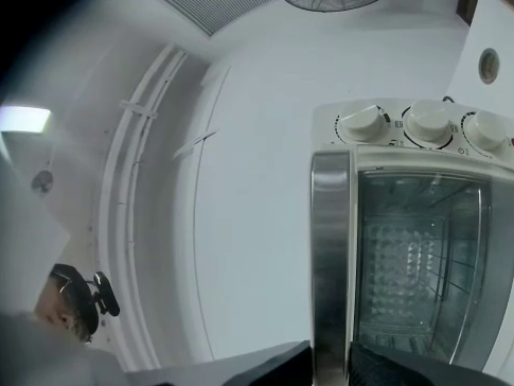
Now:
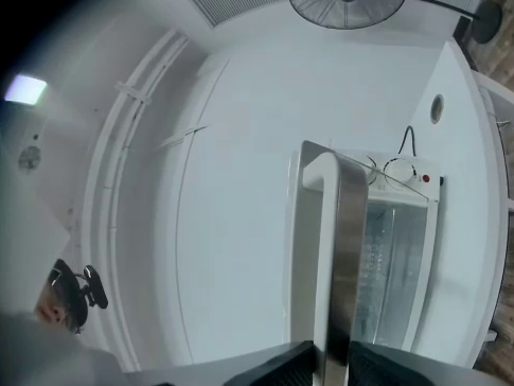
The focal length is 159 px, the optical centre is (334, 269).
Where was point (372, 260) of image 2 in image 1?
[419, 262]
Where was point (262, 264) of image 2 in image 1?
[284, 272]
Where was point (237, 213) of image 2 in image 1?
[254, 218]
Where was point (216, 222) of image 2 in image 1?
[233, 229]
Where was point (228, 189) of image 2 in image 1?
[243, 193]
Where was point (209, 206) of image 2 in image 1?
[224, 213]
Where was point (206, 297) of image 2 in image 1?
[227, 308]
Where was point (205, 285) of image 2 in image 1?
[226, 296]
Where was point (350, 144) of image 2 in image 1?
hidden
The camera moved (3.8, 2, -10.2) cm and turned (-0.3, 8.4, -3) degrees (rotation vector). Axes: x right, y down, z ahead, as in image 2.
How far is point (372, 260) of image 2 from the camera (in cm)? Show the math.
Same point in image 1: (419, 262)
Lens distortion: too large to triangulate
Depth by eye ≈ 47.4 cm
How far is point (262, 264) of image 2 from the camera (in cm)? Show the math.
Same point in image 1: (284, 272)
Lens distortion: small
Corrected for the turn = (284, 272) rotated by (0.3, -8.4, 3) degrees = (257, 268)
Parallax in x = 257 - 262 = -5 px, too small to triangulate
Depth by eye ≈ 81.8 cm
